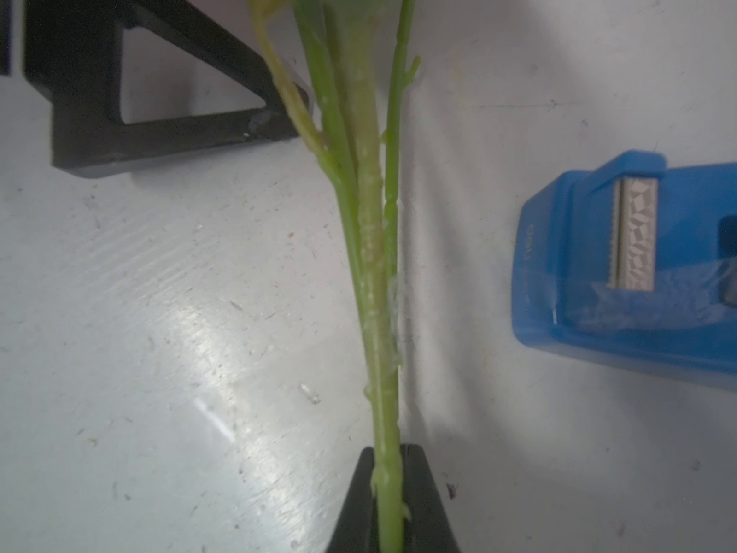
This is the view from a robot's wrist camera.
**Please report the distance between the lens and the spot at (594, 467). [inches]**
4.2 inches.

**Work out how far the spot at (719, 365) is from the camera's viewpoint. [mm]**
75 millimetres.

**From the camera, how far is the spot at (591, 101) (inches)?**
5.1 inches.

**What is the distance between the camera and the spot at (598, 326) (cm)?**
8.4 centimetres.

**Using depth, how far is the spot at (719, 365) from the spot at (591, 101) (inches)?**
4.0 inches.

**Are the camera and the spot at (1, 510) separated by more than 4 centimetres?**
Yes.

